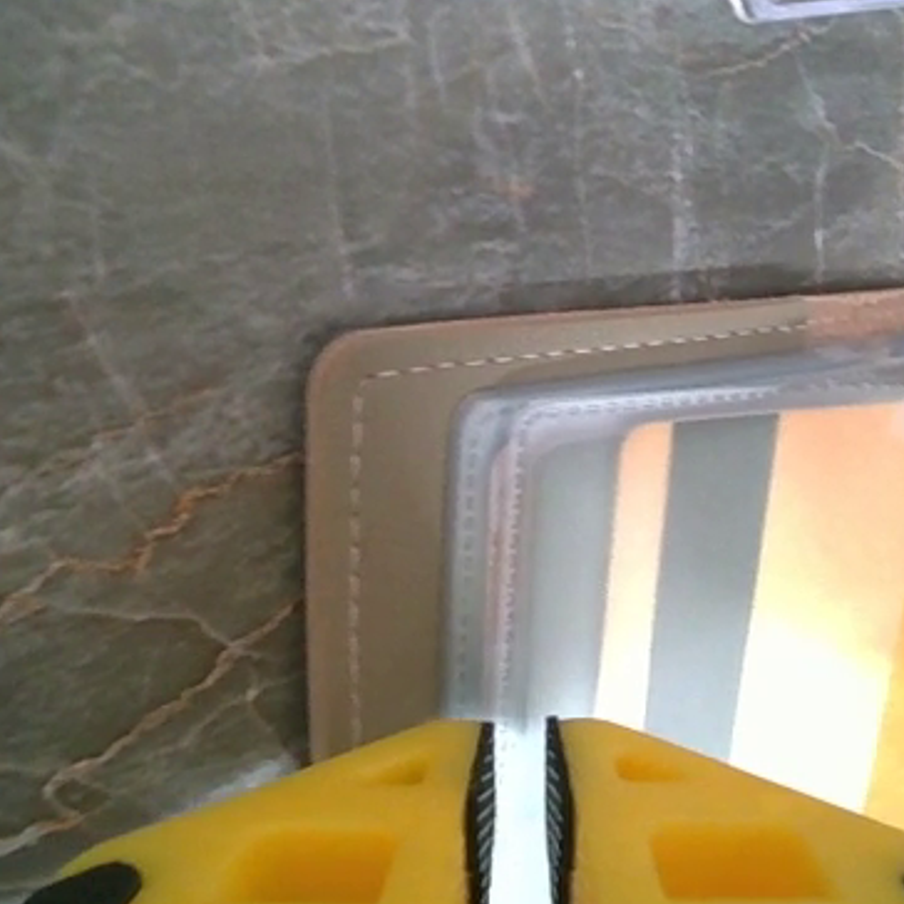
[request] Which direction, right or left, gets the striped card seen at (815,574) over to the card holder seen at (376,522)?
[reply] left
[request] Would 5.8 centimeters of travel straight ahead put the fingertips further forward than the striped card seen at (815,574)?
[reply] Yes
